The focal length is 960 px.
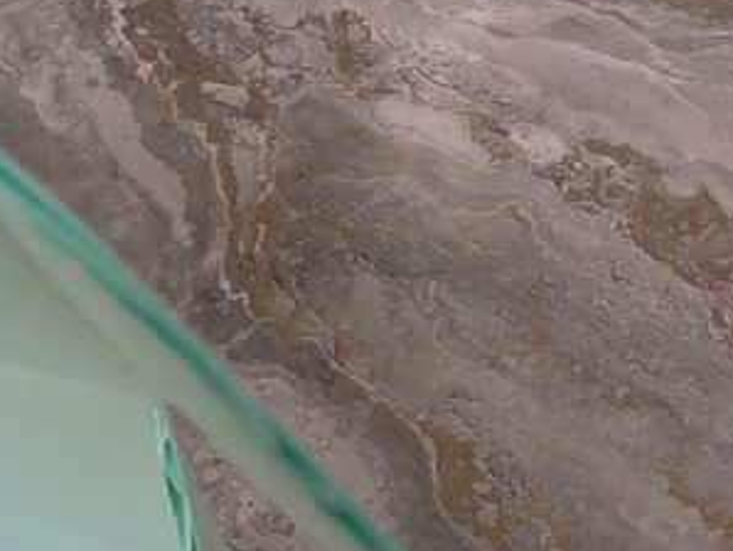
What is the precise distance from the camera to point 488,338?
0.246 m

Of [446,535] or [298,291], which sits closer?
[446,535]

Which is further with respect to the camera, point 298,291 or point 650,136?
point 650,136

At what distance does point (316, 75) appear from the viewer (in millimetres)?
302

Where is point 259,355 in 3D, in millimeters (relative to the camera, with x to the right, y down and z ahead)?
(-27, 20, 243)

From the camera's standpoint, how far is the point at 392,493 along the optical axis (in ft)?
0.726

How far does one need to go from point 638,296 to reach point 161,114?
14.7 centimetres

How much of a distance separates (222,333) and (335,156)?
6.6cm

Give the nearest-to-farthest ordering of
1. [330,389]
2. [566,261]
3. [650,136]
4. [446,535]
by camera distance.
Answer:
[446,535] < [330,389] < [566,261] < [650,136]

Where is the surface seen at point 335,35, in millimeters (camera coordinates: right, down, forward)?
(-10, -74, 313)

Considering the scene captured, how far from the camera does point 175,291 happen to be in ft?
0.837

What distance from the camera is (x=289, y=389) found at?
0.237 metres

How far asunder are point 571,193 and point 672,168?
0.029 metres

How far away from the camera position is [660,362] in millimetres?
242

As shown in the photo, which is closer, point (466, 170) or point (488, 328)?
point (488, 328)

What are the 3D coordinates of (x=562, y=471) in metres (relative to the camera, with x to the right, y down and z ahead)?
(0.045, 0.046, 0.225)

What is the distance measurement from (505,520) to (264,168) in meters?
0.123

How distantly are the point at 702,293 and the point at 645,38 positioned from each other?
0.305ft

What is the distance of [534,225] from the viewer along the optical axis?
26.7cm

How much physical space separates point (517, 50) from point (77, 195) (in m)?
0.139

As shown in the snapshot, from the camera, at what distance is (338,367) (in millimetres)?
241

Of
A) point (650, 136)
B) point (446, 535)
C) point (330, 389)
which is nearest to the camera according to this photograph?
point (446, 535)

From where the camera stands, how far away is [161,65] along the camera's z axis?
30.6 centimetres
